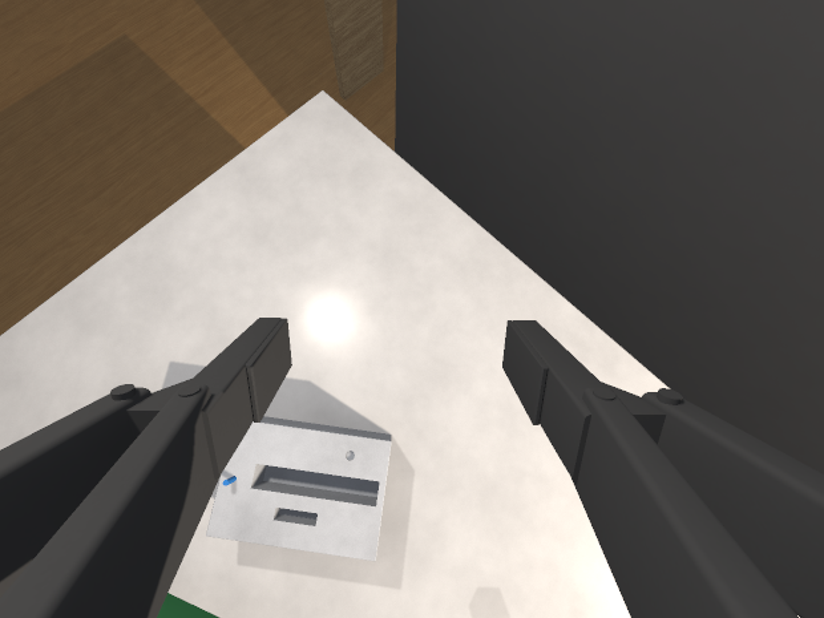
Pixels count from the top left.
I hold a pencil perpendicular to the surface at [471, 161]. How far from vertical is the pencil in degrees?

90 degrees

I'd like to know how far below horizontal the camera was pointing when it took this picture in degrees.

75 degrees

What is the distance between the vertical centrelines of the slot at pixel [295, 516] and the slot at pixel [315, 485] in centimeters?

3.0 cm

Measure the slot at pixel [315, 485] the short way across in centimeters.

2.0 cm

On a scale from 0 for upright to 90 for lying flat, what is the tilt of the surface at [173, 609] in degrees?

0 degrees

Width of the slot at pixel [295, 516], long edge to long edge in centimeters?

1.0 cm

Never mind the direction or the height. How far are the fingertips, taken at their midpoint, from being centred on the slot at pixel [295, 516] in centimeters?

14.5 cm

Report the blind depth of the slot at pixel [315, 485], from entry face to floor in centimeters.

3.3 cm

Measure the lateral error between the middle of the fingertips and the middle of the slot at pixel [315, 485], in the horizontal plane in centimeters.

11.5 cm

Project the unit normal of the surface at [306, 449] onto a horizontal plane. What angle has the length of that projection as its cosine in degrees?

90 degrees

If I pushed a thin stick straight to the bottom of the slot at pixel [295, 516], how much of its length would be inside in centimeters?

1.6 cm

